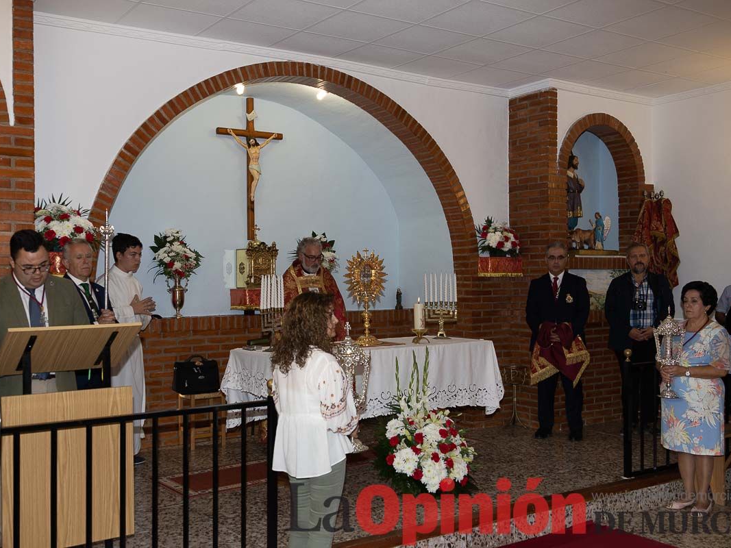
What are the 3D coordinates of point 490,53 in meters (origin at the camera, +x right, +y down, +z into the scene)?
(1.27, -2.24, 7.71)

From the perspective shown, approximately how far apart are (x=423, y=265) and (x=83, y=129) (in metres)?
4.76

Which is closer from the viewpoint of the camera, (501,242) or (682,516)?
(682,516)

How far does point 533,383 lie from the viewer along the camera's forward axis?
781 centimetres

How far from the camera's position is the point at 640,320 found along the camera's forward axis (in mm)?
7865

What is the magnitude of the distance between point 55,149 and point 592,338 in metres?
6.29

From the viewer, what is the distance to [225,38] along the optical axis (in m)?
7.17

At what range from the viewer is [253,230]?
9.28 meters

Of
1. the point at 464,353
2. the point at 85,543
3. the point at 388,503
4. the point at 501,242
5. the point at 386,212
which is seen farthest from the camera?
the point at 386,212

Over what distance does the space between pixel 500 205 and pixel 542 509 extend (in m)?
4.65

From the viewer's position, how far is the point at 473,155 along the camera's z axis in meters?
9.00

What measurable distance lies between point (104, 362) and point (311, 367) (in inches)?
48.6

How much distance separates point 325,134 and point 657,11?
4656 millimetres

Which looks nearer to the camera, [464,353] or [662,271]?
[464,353]

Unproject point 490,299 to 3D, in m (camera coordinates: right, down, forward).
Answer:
(1.50, 0.31, 9.06)

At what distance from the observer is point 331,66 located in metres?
7.93

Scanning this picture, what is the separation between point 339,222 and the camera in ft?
33.5

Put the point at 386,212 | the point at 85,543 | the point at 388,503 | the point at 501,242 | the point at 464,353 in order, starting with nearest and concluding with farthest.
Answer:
the point at 85,543 → the point at 388,503 → the point at 464,353 → the point at 501,242 → the point at 386,212

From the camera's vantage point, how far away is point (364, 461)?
263 inches

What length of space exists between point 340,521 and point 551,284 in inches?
157

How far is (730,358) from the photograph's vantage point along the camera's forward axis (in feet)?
17.4

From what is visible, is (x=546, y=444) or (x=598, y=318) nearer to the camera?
(x=546, y=444)

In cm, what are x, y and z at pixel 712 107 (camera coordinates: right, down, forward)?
(422, -202, 924)
